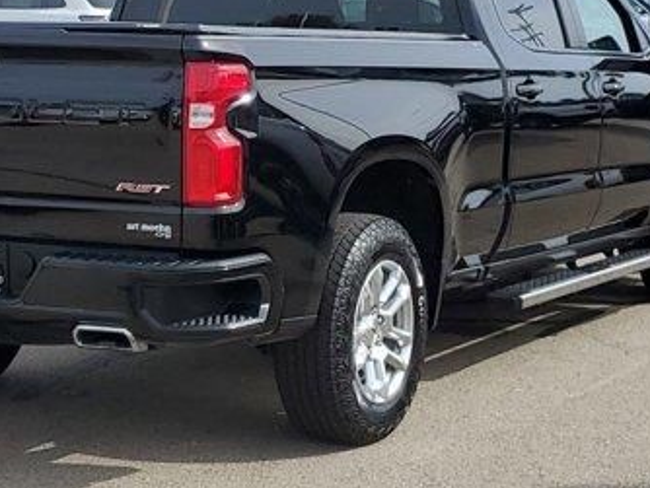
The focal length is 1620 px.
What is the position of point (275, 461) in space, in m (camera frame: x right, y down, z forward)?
(-0.18, 0.77, 5.74)

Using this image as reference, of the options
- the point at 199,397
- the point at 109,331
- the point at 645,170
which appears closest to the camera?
the point at 109,331

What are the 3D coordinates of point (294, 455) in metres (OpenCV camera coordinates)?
(-0.11, 0.75, 5.81)

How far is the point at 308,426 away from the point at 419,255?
3.02ft

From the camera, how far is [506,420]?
6314 mm

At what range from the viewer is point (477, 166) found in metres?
6.55

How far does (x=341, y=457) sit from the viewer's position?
5791mm

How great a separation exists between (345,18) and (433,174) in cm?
109

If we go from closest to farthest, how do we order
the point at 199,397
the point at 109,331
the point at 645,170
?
the point at 109,331, the point at 199,397, the point at 645,170

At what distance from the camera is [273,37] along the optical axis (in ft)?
17.8

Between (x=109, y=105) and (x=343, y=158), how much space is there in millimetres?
901

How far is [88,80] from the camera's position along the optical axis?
515cm

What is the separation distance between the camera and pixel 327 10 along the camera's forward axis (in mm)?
6968

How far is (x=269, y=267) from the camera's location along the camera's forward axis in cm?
531

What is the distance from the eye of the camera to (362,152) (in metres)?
5.72

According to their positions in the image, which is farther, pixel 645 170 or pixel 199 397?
pixel 645 170

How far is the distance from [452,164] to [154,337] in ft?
5.55

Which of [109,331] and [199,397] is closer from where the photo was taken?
[109,331]

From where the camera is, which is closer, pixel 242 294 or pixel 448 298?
pixel 242 294

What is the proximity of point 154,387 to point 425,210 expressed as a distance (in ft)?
4.58

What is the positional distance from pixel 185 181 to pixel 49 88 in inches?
21.9

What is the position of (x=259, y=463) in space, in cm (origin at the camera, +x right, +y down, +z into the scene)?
(-23, 77, 572)

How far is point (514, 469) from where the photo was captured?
18.6 ft
